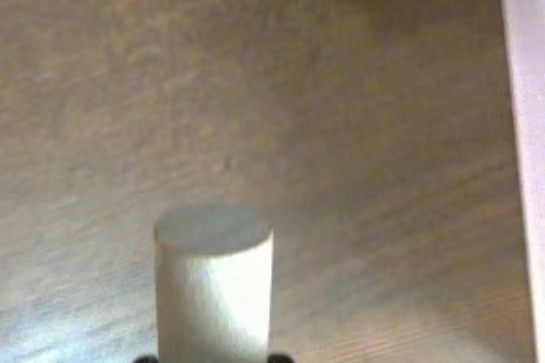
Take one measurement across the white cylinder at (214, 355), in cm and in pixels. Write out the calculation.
True size: about 1.5 cm
Endpoints: (159, 355), (266, 355)
Size in the image = 266 - 159 = 107 px
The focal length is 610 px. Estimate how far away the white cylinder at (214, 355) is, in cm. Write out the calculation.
Depth = focal length * true size / size in the image = 610 * 1.5 / 107 = 8.6 cm
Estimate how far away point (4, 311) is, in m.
0.218
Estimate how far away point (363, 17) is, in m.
0.179
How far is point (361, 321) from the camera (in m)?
0.213
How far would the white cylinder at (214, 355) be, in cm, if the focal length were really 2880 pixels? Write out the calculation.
Depth = focal length * true size / size in the image = 2880 * 1.5 / 107 = 40.4 cm
